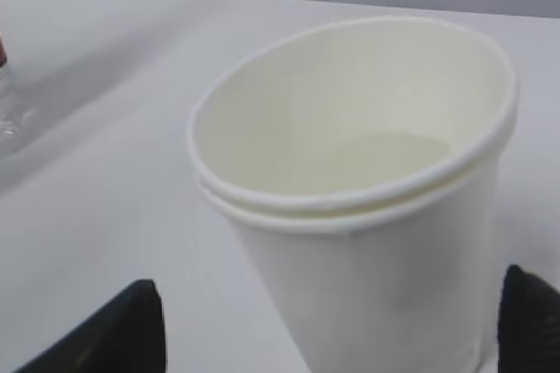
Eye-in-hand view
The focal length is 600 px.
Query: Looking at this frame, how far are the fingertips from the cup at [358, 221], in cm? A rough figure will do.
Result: 2 cm
